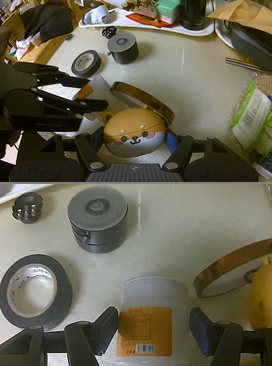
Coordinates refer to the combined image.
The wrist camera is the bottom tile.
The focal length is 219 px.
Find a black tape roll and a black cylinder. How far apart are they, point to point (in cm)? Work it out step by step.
Black tape roll: at (36, 292), depth ~ 19.0 cm
Black cylinder: at (97, 219), depth ~ 19.1 cm
Difference in the image plane ~ 9.3 cm
Depth difference = 19.1 - 19.0 = 0.1 cm
Distance = sqrt(difference in the image plane**2 + depth difference**2) = sqrt(9.3**2 + 0.1**2) = 9.3 cm
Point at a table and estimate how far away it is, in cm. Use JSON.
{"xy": [185, 214], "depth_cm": 25.9}
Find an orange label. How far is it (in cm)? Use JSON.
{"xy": [150, 323], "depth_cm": 13.0}
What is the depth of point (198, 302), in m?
0.207
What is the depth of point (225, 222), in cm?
26.0
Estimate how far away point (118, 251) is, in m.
0.223
